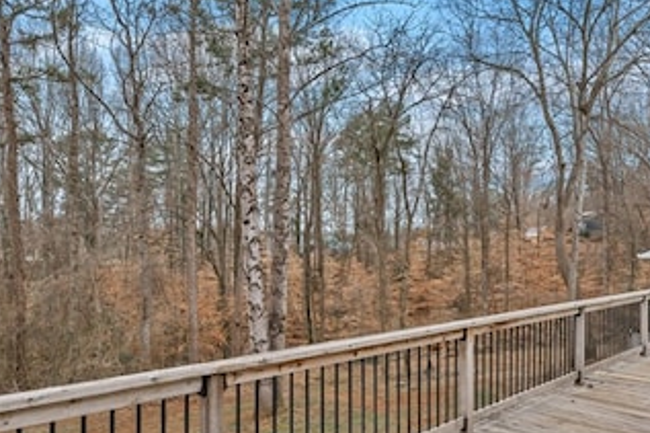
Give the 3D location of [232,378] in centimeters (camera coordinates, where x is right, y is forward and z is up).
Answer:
(-46, 296, -84)

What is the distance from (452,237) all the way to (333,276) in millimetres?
4149

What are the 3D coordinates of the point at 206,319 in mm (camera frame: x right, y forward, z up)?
(-2691, 13573, -2427)

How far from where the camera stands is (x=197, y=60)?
1179 centimetres

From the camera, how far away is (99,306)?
10.9 m

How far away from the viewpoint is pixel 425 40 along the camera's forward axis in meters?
12.0

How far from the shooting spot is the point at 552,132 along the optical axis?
12.5 metres

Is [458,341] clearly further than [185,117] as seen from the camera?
No

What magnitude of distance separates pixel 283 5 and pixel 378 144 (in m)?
6.16

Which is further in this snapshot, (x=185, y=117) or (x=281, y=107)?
(x=185, y=117)

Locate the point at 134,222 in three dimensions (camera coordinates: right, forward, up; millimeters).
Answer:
(-4002, 12743, -155)

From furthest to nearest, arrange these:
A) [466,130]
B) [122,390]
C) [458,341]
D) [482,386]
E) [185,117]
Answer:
[466,130] → [185,117] → [482,386] → [458,341] → [122,390]

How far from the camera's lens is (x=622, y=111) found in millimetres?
16559

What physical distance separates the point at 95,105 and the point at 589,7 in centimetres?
1052

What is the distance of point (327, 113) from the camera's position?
13906 mm

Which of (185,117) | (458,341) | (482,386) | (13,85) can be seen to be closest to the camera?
(458,341)

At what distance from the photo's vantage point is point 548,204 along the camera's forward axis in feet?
63.0

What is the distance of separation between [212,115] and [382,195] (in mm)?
4453

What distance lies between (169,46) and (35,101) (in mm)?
2731

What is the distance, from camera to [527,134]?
54.4 feet

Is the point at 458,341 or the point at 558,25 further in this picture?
the point at 558,25

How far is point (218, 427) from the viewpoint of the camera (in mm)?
2858

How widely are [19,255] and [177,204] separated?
4103 millimetres
